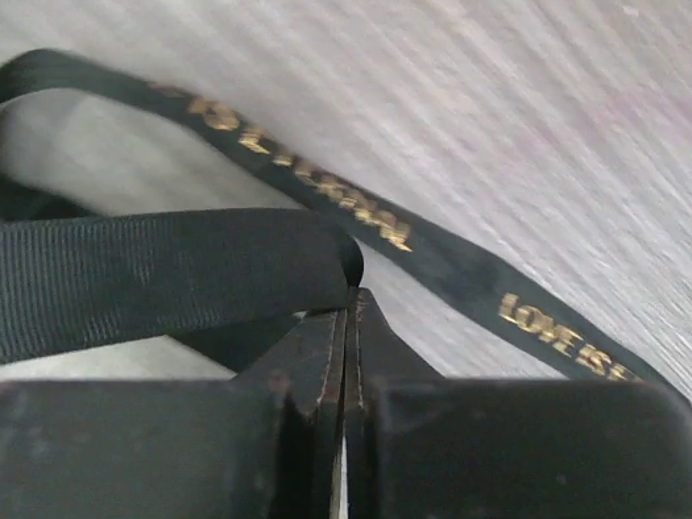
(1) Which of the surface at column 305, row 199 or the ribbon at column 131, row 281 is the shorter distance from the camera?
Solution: the ribbon at column 131, row 281
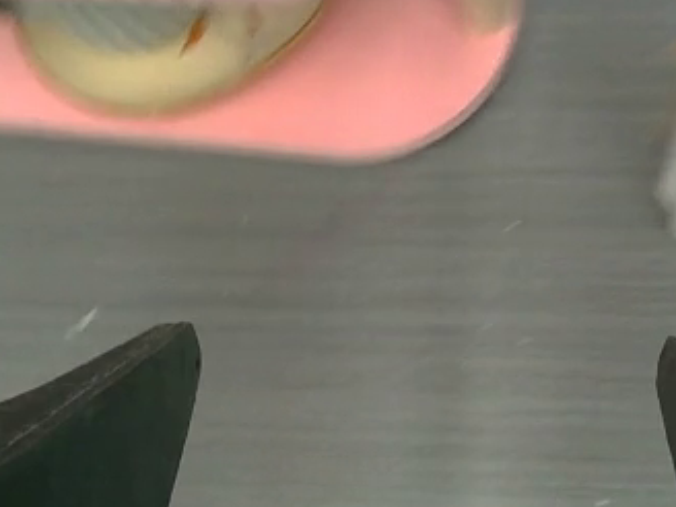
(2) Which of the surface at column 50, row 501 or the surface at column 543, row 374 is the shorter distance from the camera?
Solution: the surface at column 50, row 501
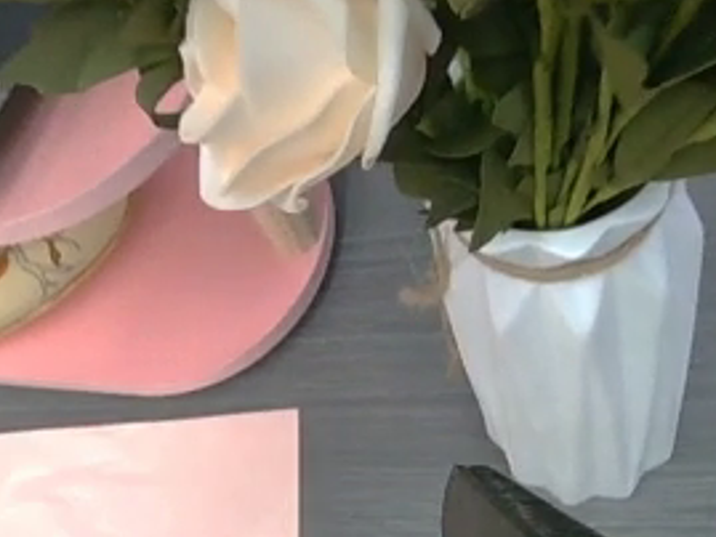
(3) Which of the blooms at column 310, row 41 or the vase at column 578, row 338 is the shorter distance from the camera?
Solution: the blooms
